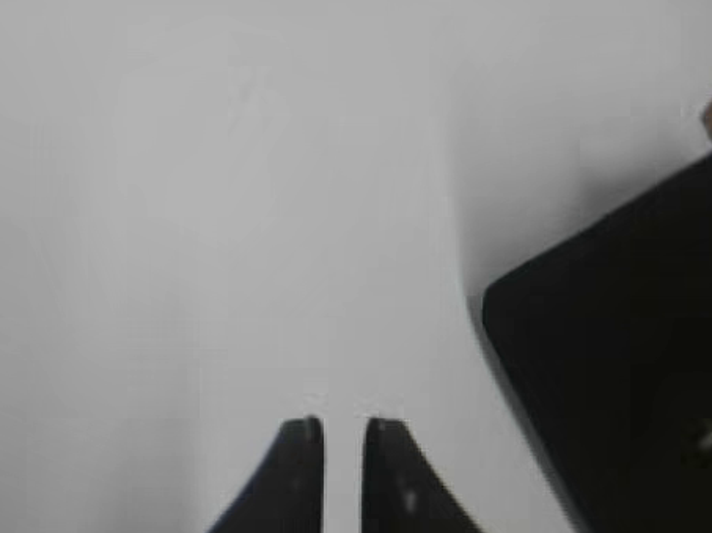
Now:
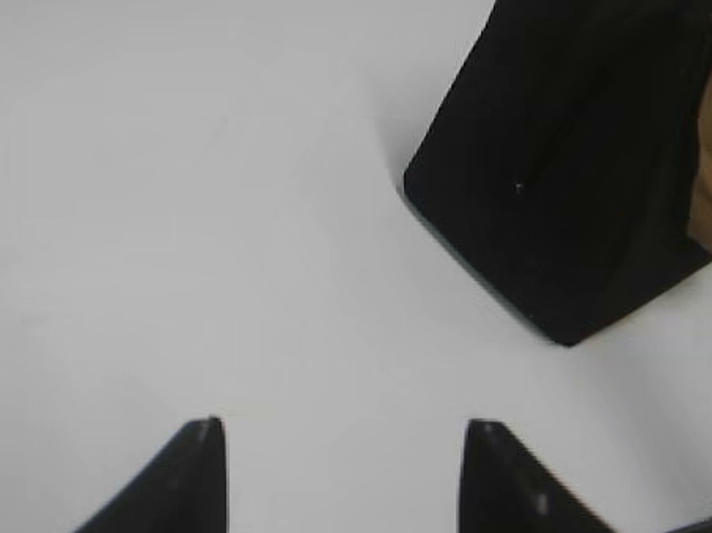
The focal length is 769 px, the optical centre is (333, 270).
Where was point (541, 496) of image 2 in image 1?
on the gripper
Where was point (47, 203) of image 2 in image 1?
out of view
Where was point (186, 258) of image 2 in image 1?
out of view
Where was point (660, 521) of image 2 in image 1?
out of view
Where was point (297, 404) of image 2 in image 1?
out of view
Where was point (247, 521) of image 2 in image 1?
out of view
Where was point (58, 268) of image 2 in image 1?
out of view
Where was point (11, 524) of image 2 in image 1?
out of view
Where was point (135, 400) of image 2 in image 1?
out of view
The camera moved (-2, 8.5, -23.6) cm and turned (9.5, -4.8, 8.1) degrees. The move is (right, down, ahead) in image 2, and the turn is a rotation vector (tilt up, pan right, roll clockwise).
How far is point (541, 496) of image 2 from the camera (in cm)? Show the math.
Match in image 1: it moves with the camera, so can't triangulate
Depth by eye: about 9.3 cm
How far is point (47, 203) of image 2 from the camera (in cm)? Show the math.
Match in image 1: out of view, so can't triangulate
Depth by eye: about 37.9 cm
